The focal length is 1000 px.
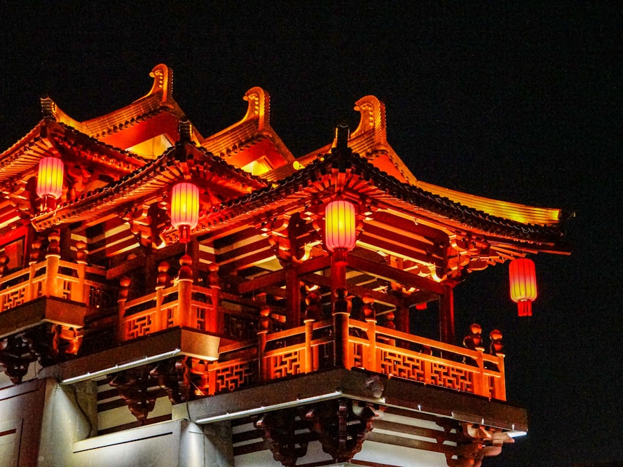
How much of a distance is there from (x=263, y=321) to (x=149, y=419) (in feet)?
7.90

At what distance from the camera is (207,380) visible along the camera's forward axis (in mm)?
12415

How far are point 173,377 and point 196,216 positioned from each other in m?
2.05

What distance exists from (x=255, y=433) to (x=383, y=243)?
3.05 metres

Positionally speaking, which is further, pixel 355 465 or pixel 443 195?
pixel 443 195

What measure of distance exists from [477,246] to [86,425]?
19.3 ft

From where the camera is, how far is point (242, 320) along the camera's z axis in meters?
13.4

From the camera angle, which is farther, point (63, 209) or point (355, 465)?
point (63, 209)

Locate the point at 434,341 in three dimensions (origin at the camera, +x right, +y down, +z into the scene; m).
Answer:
(1.52, 1.34, 12.37)

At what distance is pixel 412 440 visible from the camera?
12514mm

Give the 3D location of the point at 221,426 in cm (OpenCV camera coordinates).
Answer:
(-112, 241, 1250)

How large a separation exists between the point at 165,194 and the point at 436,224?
3582mm

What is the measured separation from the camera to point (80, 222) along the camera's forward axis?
47.8ft

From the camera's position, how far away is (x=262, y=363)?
11.8 meters

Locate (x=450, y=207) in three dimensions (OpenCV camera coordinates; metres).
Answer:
(1.75, -0.33, 12.53)

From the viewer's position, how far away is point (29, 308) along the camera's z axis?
13.4m

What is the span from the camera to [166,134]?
54.1ft

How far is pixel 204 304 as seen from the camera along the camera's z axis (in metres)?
12.5

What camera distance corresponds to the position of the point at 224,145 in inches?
622

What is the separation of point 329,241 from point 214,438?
2.96 m
